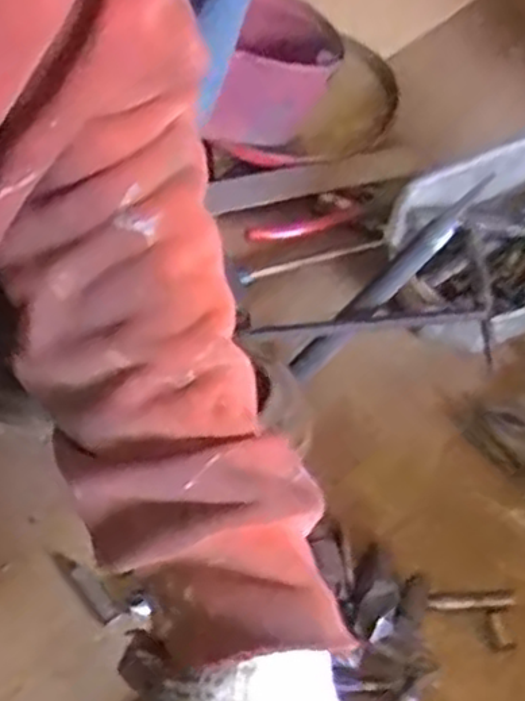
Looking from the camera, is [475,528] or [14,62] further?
[475,528]

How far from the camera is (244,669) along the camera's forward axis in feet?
0.93

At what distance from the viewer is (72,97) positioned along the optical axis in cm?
28.4

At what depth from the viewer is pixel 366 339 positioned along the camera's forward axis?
0.63 metres

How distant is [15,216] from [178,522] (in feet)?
0.40

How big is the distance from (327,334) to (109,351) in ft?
0.95

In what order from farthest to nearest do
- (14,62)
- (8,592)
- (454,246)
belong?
(454,246), (8,592), (14,62)

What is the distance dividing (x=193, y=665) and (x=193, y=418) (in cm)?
8.9

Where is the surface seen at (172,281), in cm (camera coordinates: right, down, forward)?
(-3.1, -2.3, 30.3)

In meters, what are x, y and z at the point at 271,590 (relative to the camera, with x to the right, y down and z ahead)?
(0.003, 0.086, 0.296)

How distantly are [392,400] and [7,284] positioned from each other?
34.9 centimetres

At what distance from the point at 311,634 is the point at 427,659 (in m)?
0.21

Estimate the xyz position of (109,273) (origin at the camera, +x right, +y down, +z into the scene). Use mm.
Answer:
(-53, -25, 302)

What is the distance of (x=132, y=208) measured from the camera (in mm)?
297

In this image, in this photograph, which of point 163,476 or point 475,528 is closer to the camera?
point 163,476

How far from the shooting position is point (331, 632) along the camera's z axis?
0.30m

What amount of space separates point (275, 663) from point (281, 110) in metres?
0.50

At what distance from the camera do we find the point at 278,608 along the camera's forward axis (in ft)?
0.96

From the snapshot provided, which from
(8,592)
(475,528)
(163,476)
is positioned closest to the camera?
(163,476)

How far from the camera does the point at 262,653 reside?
28.1cm

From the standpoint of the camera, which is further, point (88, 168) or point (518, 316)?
point (518, 316)

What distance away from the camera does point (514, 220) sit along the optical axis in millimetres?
620

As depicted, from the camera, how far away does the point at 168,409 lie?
0.991 feet
